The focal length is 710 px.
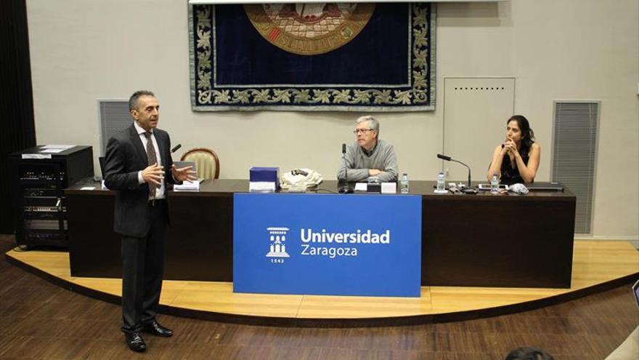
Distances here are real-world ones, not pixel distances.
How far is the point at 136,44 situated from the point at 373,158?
114 inches

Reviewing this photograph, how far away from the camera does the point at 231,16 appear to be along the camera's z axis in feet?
22.3

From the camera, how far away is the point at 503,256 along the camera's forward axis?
206 inches

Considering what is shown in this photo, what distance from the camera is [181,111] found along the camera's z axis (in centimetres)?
705

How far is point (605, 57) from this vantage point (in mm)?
6625

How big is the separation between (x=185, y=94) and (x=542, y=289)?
3848 millimetres

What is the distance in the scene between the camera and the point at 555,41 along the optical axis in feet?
21.8

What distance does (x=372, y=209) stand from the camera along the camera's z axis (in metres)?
5.09

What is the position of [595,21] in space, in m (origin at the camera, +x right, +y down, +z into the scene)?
(2.56, -1.47, 6.57)

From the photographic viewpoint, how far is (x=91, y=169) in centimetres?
704

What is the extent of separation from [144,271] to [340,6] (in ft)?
11.0

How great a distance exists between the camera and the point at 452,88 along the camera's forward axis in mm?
6758

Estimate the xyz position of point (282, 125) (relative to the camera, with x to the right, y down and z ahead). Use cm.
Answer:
(-36, -54, 700)

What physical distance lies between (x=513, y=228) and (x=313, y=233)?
1.47 metres

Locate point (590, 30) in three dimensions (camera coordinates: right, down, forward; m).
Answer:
(2.53, -1.39, 6.59)

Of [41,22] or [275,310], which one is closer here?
[275,310]

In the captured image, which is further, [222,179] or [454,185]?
[222,179]

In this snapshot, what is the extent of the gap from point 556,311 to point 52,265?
4088 millimetres

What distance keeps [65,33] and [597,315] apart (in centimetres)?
550

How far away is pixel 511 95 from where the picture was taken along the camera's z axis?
6.72 meters
